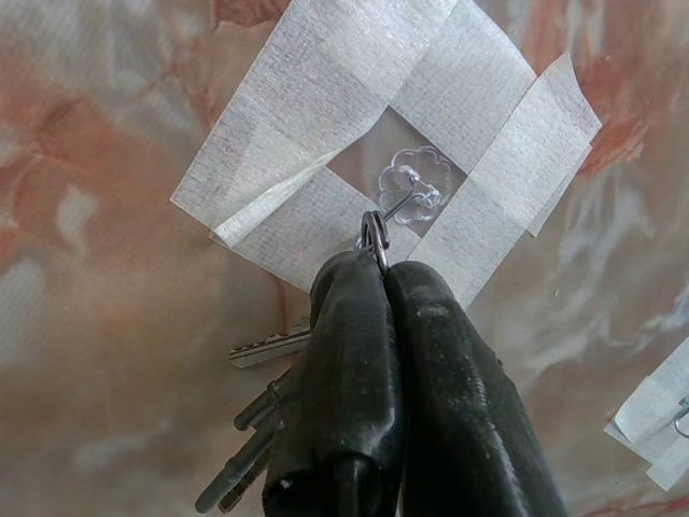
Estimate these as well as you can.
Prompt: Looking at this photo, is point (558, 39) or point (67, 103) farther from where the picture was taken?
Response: point (558, 39)

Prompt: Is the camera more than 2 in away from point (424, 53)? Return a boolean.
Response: true

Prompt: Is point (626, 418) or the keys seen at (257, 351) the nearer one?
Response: the keys seen at (257, 351)

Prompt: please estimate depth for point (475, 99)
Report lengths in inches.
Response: 5.0 in

